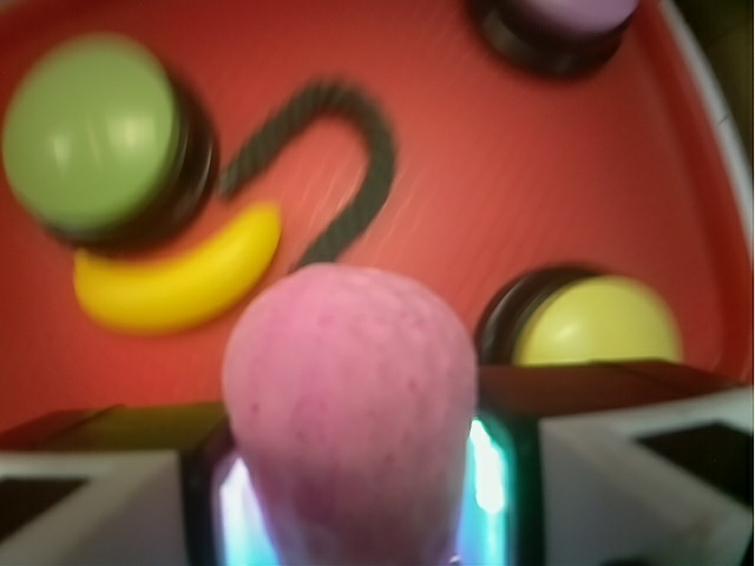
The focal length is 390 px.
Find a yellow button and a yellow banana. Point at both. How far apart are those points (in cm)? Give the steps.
Yellow button: at (597, 321), depth ≈ 15.3 cm
Yellow banana: at (177, 276), depth ≈ 16.6 cm
Offset across the image ≈ 17.6 cm
Depth offset = 16.6 - 15.3 = 1.3 cm
Total distance = √(offset across the image² + depth offset²) = √(17.6² + 1.3²) = 17.6 cm
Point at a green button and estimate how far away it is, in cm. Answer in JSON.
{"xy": [93, 129], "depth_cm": 14.7}
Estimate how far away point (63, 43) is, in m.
0.182
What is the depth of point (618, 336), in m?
0.153
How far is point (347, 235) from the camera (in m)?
0.184
